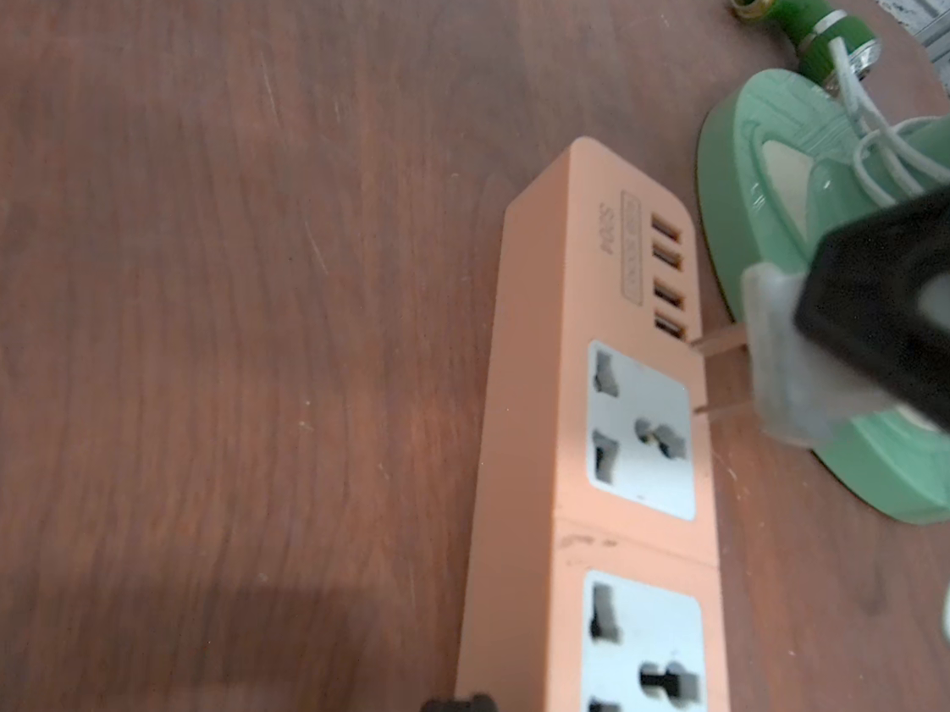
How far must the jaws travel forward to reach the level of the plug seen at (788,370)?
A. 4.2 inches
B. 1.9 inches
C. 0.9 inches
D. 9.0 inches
C. 0.9 inches

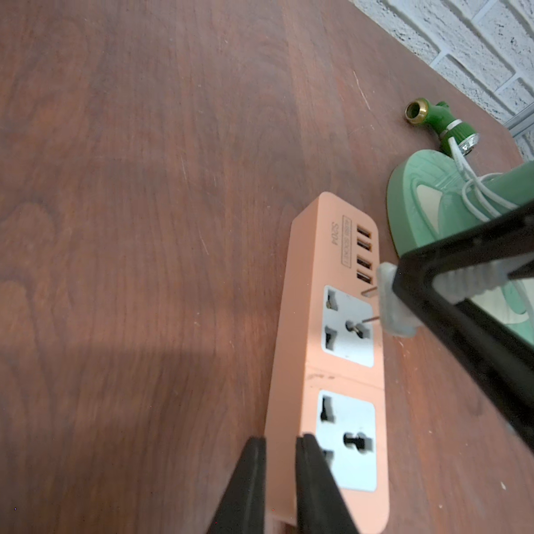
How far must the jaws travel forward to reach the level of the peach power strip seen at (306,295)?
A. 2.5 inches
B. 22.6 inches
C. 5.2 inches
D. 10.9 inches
A. 2.5 inches

